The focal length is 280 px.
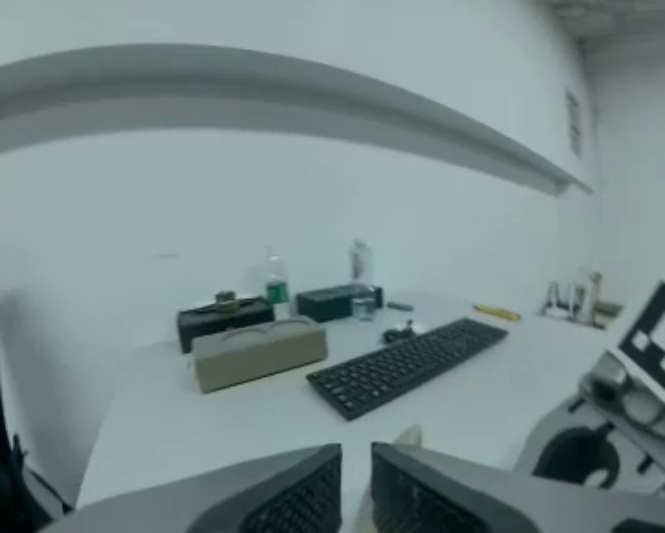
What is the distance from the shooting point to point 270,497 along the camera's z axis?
0.062 metres

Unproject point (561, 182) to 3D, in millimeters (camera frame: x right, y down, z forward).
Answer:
(1871, -779, 1858)

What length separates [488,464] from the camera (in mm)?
217

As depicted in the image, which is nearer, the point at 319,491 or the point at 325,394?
the point at 319,491

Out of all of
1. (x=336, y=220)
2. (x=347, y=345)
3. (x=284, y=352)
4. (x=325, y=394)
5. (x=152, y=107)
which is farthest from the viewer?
(x=336, y=220)

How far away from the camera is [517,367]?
0.407 metres

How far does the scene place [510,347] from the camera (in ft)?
1.604

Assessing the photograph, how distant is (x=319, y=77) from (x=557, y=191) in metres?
2.160

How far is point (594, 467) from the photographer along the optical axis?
120mm

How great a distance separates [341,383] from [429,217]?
930 mm

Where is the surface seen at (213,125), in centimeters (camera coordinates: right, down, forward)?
(-33.6, -40.2, 73.6)

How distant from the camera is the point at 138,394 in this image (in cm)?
42.8

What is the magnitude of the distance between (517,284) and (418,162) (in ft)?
3.722

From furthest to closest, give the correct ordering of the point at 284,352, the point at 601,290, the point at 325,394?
the point at 601,290 → the point at 284,352 → the point at 325,394

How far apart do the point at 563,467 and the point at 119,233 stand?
92.1 centimetres

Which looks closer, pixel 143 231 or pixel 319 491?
pixel 319 491

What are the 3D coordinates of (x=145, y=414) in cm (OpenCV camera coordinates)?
(-30.9, 22.6, 36.6)

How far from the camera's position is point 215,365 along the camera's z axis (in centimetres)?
43.1

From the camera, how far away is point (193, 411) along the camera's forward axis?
37.6 cm

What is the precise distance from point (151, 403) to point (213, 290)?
40.7 centimetres

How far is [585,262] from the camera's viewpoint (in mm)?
2177

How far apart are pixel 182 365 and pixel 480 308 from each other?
0.811 metres
